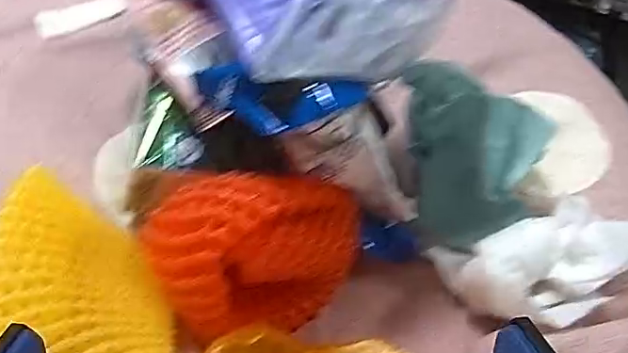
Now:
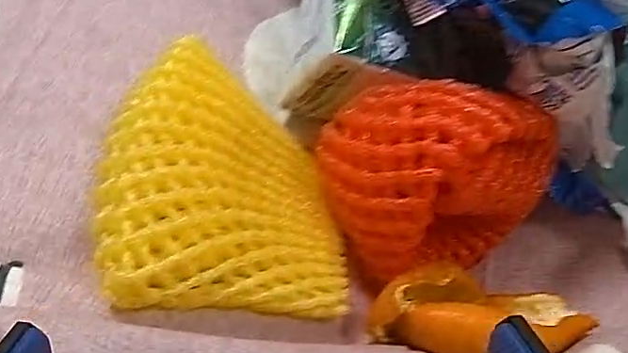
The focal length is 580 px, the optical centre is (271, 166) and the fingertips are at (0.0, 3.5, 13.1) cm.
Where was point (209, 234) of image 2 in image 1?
[46, 322]
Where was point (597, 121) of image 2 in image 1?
[385, 181]
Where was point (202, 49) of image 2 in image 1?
[52, 174]
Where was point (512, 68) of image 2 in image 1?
[284, 152]
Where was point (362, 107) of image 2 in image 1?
[165, 206]
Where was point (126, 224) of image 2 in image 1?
out of view
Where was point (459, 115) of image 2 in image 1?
[228, 203]
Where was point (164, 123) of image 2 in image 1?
[10, 241]
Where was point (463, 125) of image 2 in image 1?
[232, 212]
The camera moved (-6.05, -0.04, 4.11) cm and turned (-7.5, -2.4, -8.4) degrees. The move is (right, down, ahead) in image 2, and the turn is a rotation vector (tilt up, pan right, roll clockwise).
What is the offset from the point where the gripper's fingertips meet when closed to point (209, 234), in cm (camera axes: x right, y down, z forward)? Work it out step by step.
In image 1: (46, 322)
Lens distortion: too large to triangulate
Depth by eye ≈ 15.7 cm
Right of the camera = (x - centre x) × depth / focal length = (209 - 271) × 15.7 / 580 = -1.7 cm
Down from the camera = (y - centre y) × depth / focal length = (234 - 166) × 15.7 / 580 = 1.8 cm
Offset = (right, down, depth) - fingertips = (-1.7, 1.8, 15.7) - (0.0, 3.5, 13.1) = (-1.7, -1.7, 2.6) cm
Between the fingers? no
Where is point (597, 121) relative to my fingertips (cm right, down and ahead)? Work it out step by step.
In image 1: (385, 181)
Lens distortion: too large to triangulate
Depth by eye ≈ 17.7 cm
Right of the camera ≈ 11.2 cm
Down from the camera ≈ -1.5 cm
Offset = (right, down, depth) - fingertips = (11.2, -1.5, 17.7) - (0.0, 3.5, 13.1) = (11.2, -5.0, 4.6) cm
Between the fingers? no
